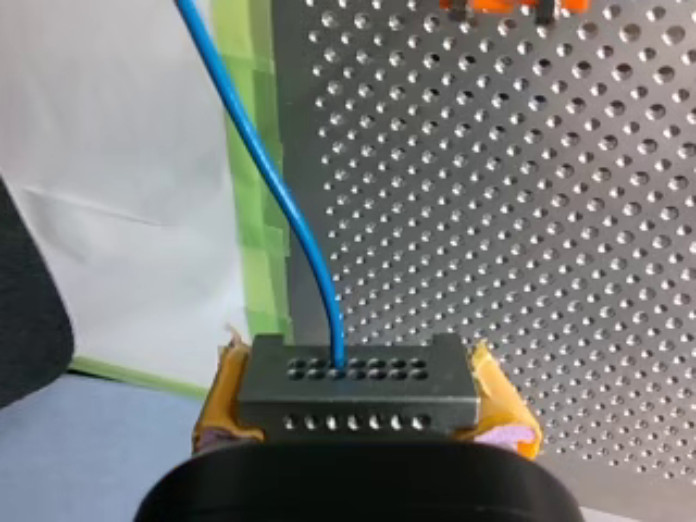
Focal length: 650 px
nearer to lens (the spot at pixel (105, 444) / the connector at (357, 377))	the connector at (357, 377)
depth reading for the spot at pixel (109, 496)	0.772m
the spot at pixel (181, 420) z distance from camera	0.706m
